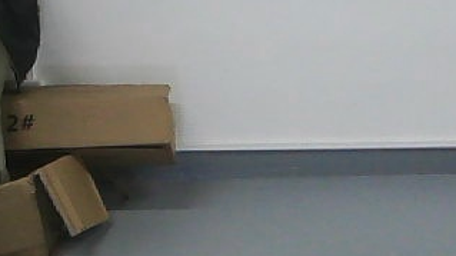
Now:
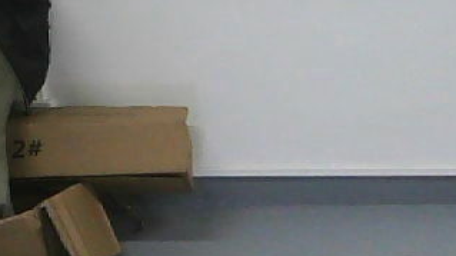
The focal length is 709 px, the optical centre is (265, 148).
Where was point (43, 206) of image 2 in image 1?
[37, 174]
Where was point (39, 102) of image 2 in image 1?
[30, 81]
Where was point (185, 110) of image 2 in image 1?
[167, 88]
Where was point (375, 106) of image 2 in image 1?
[344, 83]
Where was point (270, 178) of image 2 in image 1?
[248, 151]
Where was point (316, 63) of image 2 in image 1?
[289, 43]
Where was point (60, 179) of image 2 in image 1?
[52, 151]
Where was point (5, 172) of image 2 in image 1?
[0, 143]
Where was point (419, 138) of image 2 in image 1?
[386, 112]
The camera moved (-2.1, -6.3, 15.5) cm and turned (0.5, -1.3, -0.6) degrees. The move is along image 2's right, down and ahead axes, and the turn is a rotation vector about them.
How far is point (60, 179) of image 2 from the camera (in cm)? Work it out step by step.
Match in image 1: (52, 151)
Lens distortion: small
With the camera's turn undone = (52, 151) rotated by (-0.5, 1.3, 0.6) degrees = (69, 155)
Disparity in y = 155 − 179 = -24 px
Pixels from centre = 155 − 148 = 7 px
Depth = (focal length × move down − pixels from centre × move ahead) ÷ disparity = (709 × (-6.3) − 7 × 15.5) ÷ (-24) = (-4466.7 − 108.5) ÷ (-24) = -4575.2 ÷ (-24) = 190.6 cm
